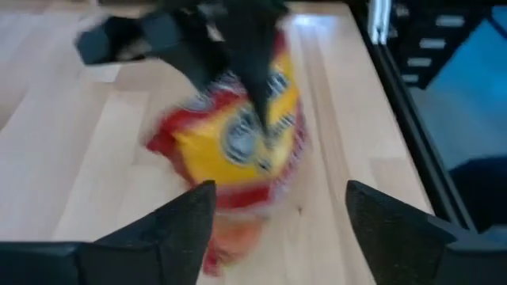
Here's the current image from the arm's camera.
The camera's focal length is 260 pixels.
Query: How far across, left or right, is the packet near x=237, y=135 from the jaws?
Result: left: 2 centimetres
Query: How much farther forward along the gripper's pointing direction is the packet near x=237, y=135 than the fingertips?
Result: approximately 5 centimetres
Query: The packet near x=237, y=135 relative to the end effector axis, up/down, as seen from the wrist camera?
Result: up: 1 centimetre
